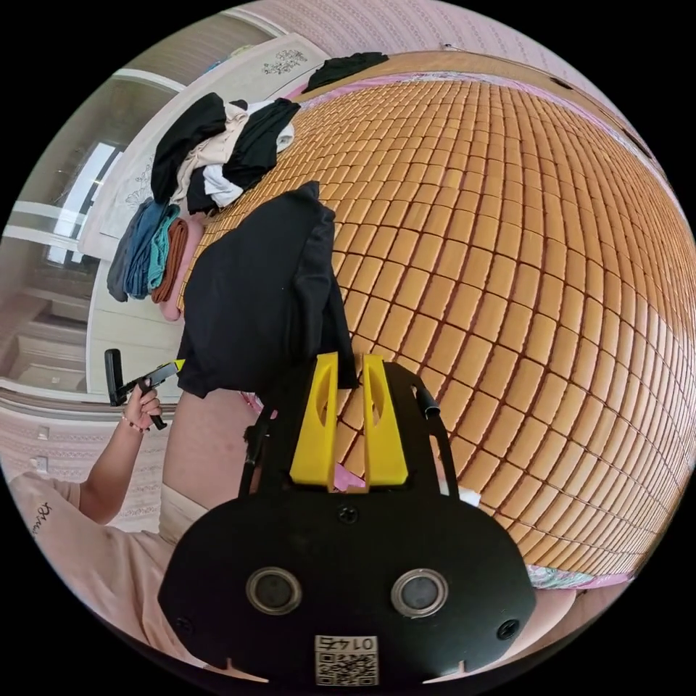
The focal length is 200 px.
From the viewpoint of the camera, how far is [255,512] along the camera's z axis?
0.042m

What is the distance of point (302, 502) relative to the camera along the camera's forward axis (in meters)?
0.046

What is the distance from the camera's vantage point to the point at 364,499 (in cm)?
4.7

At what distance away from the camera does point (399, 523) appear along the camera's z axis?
0.134 ft

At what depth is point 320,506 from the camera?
0.045 meters

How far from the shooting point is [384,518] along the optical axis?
0.138 ft
